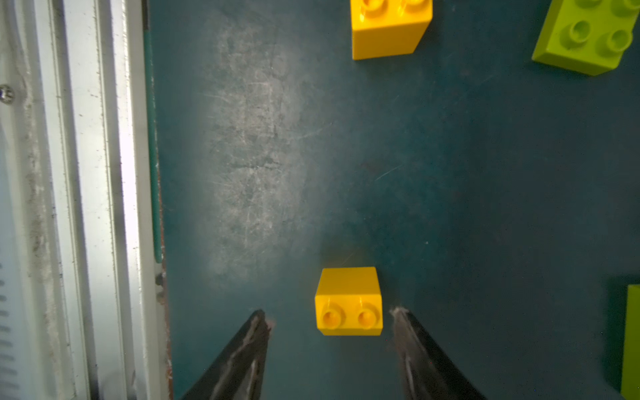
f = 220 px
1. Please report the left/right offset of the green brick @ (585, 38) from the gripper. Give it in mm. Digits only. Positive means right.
113
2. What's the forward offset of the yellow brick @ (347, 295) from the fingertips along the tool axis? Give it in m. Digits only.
0.009
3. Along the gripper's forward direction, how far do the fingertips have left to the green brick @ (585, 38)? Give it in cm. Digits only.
5.8
